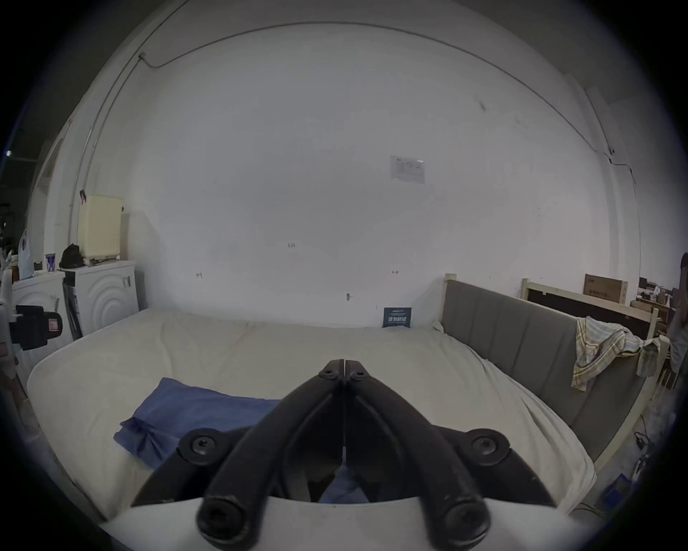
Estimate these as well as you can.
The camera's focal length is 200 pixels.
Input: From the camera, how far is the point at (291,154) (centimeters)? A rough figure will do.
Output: Close to 107 cm.
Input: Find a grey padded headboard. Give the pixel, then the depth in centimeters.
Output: (520,328), 51 cm
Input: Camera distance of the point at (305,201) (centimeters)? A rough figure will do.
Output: 111 cm from the camera.
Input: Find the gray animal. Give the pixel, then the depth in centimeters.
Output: The camera can't see the gray animal from here.
